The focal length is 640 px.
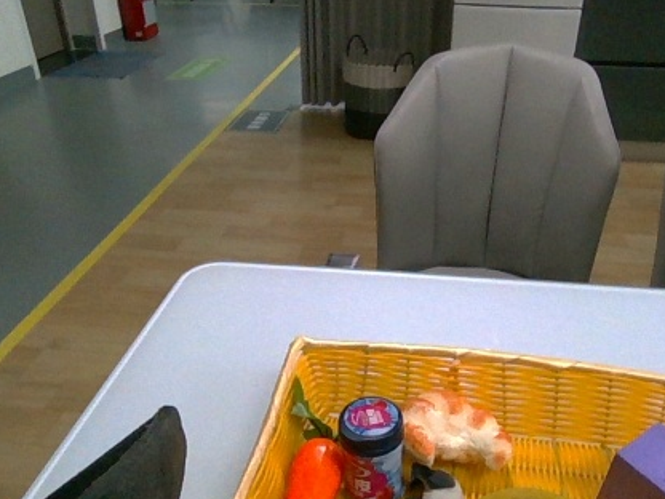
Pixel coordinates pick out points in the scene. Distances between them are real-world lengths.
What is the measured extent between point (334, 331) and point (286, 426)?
0.234 meters

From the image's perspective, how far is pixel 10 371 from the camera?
1796 mm

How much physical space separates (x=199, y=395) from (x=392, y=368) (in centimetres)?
20.4

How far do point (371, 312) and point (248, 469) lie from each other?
34.7 cm

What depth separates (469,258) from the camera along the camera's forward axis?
44.48 inches

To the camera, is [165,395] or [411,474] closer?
[411,474]

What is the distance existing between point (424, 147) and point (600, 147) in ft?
0.907

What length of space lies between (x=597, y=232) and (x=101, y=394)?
77.7cm

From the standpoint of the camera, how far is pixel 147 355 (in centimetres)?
69.2

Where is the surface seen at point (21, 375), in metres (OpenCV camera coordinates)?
(-0.851, 0.346, 1.781)

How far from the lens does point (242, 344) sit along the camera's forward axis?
2.309 ft

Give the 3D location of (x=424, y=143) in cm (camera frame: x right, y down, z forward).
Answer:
(15.3, -17.4, 106.0)

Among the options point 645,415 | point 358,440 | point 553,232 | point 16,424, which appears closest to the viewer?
point 358,440

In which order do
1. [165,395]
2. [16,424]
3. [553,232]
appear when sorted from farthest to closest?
[16,424] → [553,232] → [165,395]

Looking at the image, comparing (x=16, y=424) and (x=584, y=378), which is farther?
(x=16, y=424)

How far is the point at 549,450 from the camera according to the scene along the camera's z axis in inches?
20.56

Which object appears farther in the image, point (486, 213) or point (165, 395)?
point (486, 213)

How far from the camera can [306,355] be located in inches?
21.87

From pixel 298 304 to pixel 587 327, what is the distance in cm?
34.0

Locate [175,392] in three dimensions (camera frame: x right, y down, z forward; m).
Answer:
(-0.156, 0.143, 0.636)

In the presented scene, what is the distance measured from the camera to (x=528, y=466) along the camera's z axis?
0.506m

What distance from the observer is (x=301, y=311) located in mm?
757

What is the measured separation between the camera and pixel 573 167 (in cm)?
99.9
